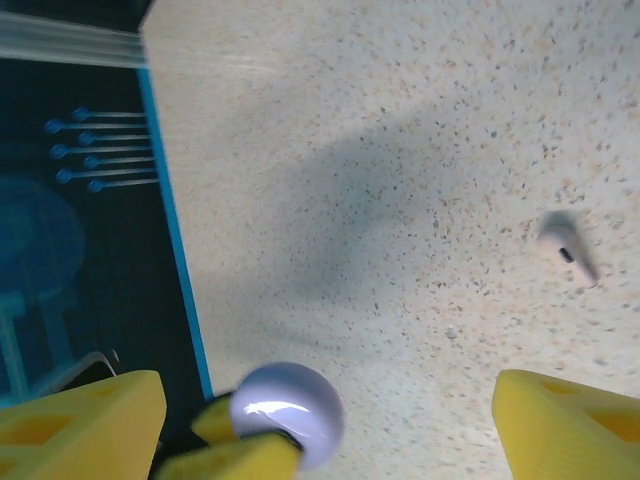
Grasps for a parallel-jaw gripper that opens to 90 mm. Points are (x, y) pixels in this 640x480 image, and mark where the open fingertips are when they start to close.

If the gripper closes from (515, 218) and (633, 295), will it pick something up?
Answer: No

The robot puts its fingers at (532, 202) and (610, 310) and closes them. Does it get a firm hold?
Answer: No

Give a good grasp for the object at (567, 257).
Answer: [[531, 287], [616, 209]]

